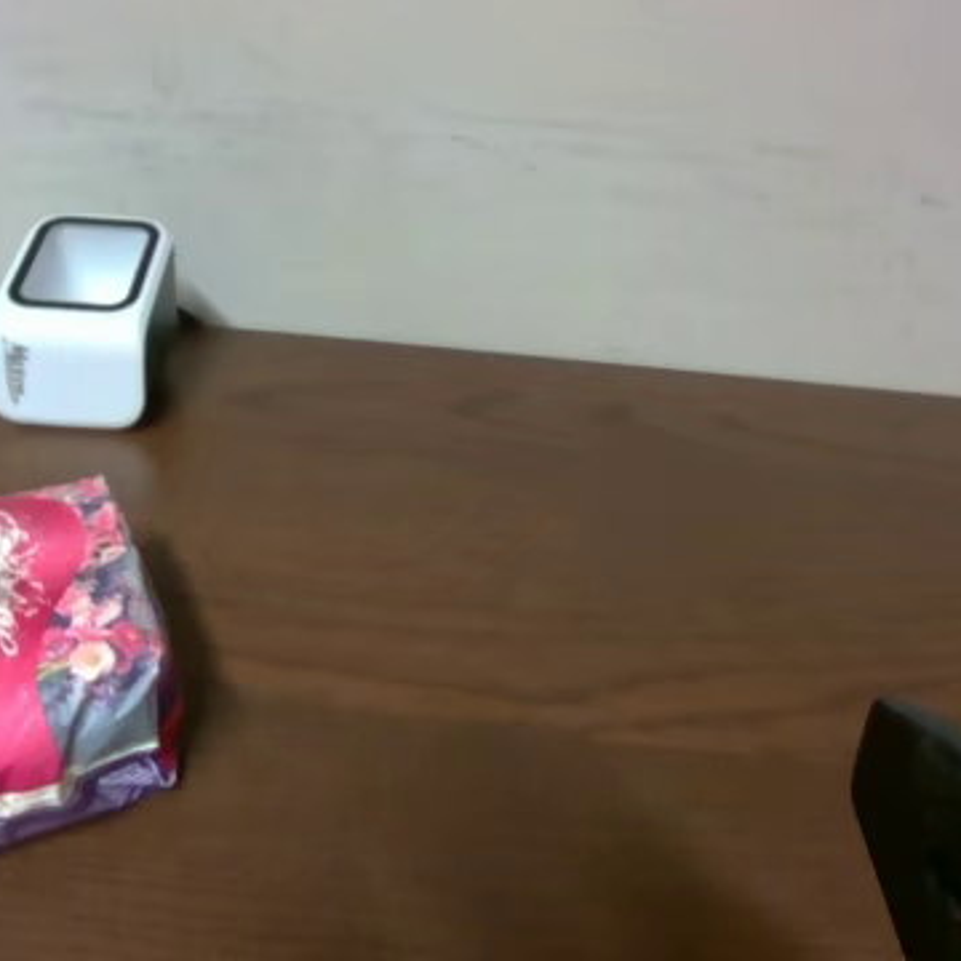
Pushed sideways the long way to the frame's border, which border does the scanner hit, right or left? right
A gripper heading camera-left to come level with the scanner halts here. Which error is this, stopped short or overshot? stopped short
